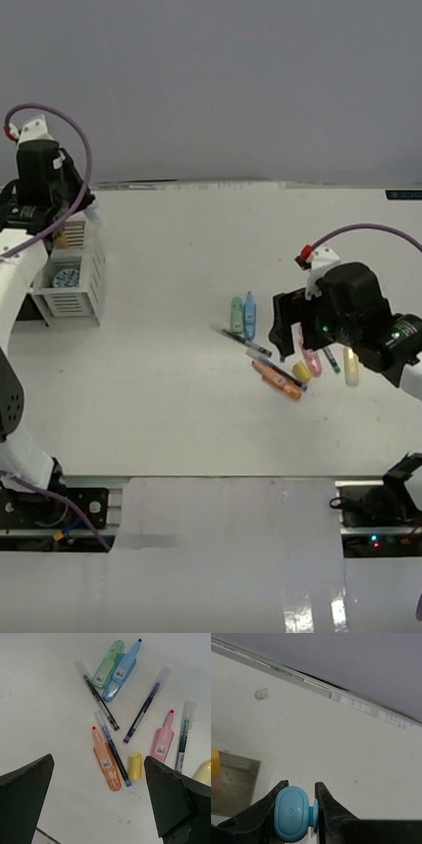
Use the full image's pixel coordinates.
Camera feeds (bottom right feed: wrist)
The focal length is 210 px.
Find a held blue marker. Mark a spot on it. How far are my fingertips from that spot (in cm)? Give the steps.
Where the fingertips would meet: pixel (301, 786), depth ≈ 14.9 cm
Held blue marker: pixel (293, 814), depth ≈ 10.1 cm
Ahead = object depth − fingertip depth = 10.1 − 14.9 = -4.8 cm
Right of the fingertips ≈ -0.2 cm
Down from the fingertips ≈ 0.8 cm
Total distance = √(ahead² + right² + down²) = √((-4.8)² + (-0.2)² + 0.8²) = 4.9 cm
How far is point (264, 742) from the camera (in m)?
0.404
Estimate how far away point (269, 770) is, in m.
0.266
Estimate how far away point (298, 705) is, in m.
0.443
